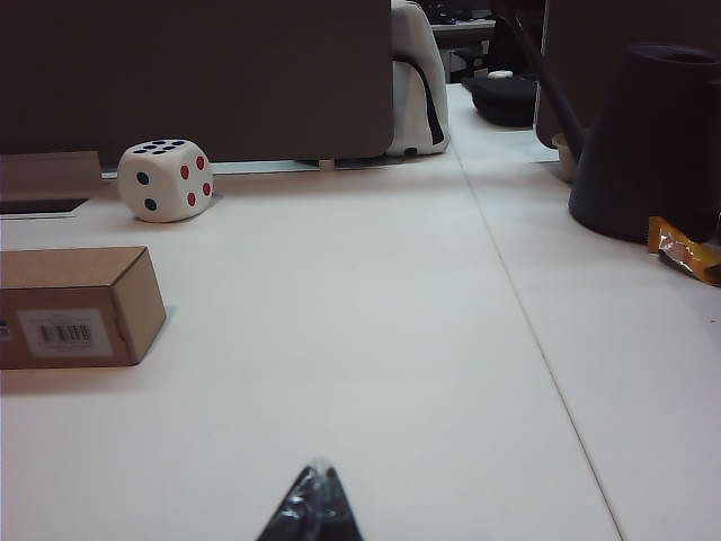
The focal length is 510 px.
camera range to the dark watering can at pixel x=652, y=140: 48.3 cm
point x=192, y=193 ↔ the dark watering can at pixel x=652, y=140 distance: 49.9 cm
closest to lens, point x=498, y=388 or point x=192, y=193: point x=498, y=388
